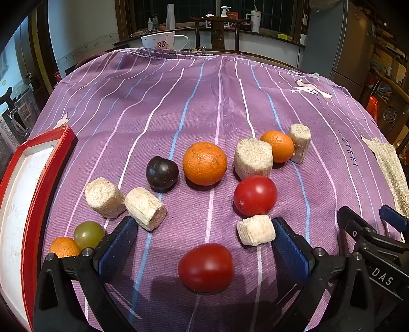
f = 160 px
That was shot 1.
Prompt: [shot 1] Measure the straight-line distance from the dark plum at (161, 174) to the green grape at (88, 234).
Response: They're about 8 centimetres apart.

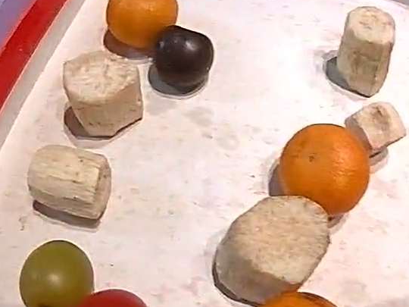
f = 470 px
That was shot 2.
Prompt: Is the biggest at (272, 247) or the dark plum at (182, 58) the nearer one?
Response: The biggest is closer.

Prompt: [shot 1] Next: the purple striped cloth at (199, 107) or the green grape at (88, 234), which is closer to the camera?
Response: That would be the green grape.

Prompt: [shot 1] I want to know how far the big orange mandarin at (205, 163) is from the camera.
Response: Looks like 11 centimetres.

